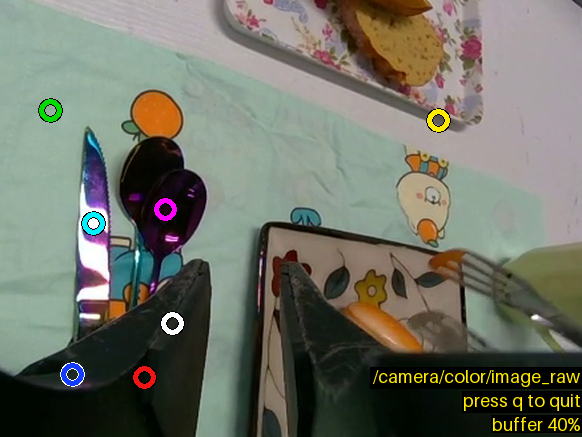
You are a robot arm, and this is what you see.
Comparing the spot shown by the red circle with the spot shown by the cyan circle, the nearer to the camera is the spot shown by the red circle.
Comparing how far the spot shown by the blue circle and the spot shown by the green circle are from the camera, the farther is the spot shown by the green circle.
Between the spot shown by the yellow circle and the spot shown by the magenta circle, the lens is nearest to the spot shown by the magenta circle.
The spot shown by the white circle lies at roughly 98 millimetres from the camera.
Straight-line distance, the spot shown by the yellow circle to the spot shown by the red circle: 481 millimetres.
